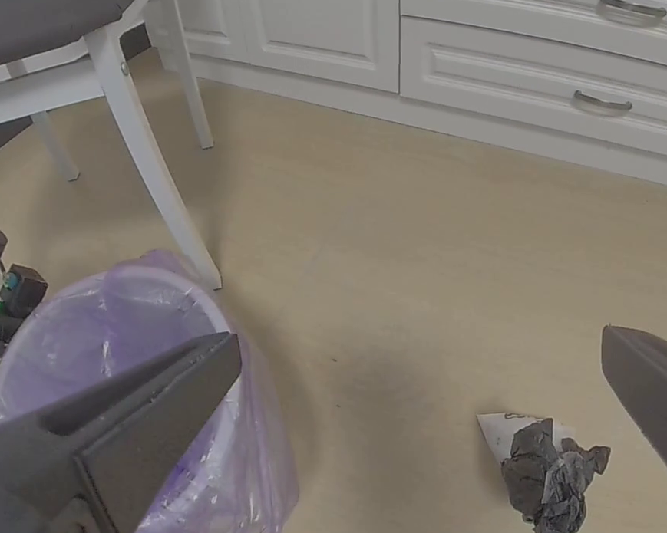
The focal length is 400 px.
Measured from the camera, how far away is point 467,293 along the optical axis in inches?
22.95

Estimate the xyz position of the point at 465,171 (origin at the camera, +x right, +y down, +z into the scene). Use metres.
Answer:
(0.255, -0.177, 0.729)

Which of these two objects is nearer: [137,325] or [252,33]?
[137,325]

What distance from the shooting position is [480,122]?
0.735 metres

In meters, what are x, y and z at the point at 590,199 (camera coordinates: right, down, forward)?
(0.478, -0.101, 0.645)

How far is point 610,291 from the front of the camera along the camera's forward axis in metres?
0.537

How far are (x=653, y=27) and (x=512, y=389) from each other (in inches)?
22.72

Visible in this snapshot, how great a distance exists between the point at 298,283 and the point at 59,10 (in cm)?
47.0

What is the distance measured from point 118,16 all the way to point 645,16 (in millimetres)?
700

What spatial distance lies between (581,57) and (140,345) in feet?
2.404

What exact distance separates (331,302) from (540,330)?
0.988 feet

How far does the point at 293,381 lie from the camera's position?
546 millimetres

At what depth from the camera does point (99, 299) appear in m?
0.368

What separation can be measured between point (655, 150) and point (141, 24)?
1.524m

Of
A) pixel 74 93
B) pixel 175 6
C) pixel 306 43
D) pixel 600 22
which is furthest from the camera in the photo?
pixel 306 43

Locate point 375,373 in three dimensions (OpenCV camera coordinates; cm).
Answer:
(5.2, 14.2, 53.7)

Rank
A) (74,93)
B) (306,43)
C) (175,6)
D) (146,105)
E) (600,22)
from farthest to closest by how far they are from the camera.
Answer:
1. (146,105)
2. (306,43)
3. (175,6)
4. (600,22)
5. (74,93)

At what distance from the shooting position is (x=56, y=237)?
739 millimetres

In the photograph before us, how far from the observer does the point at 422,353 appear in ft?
1.777

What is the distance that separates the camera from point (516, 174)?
70.7cm

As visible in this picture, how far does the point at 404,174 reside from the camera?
2.437 feet

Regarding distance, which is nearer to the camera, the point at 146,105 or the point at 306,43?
the point at 306,43

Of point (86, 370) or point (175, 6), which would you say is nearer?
point (86, 370)
